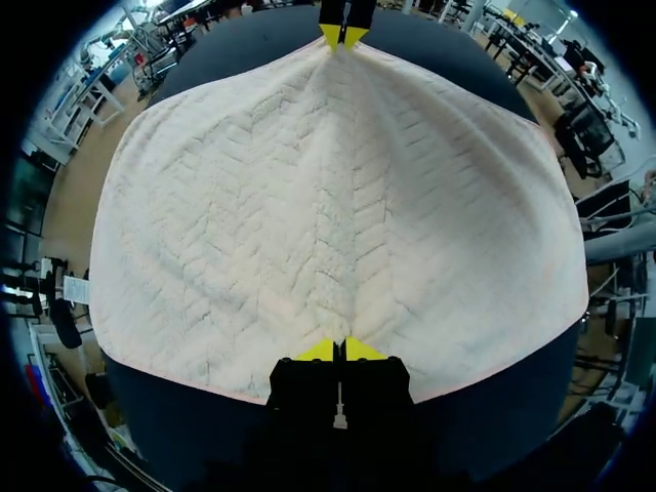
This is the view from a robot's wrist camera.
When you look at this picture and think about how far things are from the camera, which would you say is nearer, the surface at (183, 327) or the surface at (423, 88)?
surface at (183, 327)
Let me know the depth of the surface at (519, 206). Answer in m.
0.157
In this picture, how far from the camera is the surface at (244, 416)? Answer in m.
0.119
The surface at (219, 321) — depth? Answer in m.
0.134
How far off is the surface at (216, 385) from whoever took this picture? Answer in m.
0.116
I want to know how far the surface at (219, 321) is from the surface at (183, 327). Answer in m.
0.036
